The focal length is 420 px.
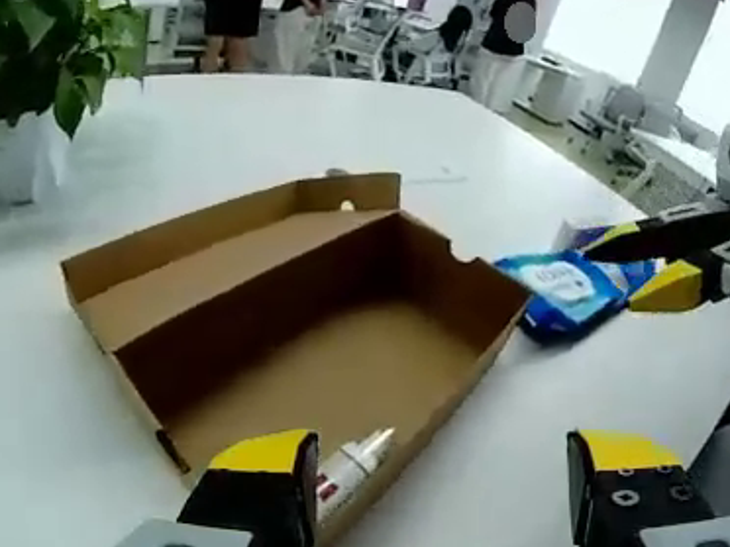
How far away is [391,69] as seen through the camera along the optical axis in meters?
3.097

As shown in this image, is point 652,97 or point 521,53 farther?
point 652,97

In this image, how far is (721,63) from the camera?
2.925 m

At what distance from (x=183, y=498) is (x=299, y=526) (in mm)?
215

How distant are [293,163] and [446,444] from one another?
473 mm

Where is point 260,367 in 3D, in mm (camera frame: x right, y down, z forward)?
(-89, 77, 331)

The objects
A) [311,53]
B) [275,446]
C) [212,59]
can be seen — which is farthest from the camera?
[311,53]

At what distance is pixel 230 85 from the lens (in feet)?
2.905

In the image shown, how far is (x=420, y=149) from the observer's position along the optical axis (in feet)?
2.550

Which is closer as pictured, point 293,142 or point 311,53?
point 293,142

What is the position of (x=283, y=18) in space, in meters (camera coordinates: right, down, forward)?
(-0.638, -1.706, 2.419)

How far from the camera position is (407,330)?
1.296 ft

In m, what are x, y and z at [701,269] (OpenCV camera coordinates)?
(0.187, 0.000, 0.177)

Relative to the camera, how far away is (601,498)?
0.222 feet

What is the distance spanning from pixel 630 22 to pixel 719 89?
4.813 feet

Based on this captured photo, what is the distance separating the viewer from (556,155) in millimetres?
982

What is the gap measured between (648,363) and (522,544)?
0.987ft

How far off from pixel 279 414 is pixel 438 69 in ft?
11.819

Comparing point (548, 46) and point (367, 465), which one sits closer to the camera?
point (367, 465)

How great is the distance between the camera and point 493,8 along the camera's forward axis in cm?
308.8

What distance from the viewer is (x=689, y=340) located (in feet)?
1.500

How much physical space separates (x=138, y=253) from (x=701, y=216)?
47.5cm

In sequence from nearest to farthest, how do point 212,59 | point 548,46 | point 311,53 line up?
point 212,59 → point 311,53 → point 548,46
